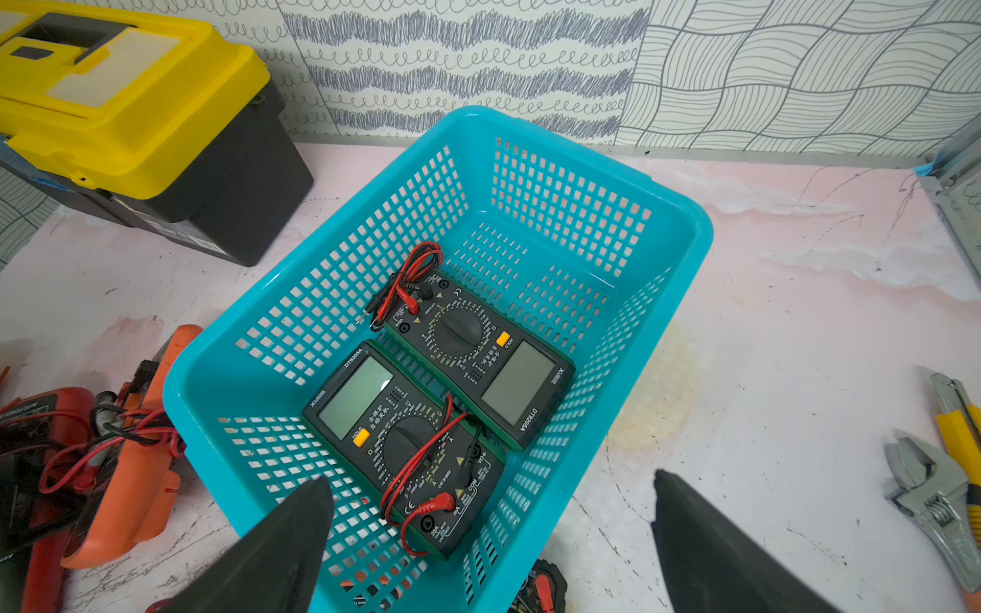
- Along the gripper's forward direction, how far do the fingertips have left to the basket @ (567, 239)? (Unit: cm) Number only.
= 29.1
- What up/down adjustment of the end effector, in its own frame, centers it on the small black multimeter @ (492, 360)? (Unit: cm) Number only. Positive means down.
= 9.2
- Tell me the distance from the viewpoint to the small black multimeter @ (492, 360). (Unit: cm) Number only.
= 30.3
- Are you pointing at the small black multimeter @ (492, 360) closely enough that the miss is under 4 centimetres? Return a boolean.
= false
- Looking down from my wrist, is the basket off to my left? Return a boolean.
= false
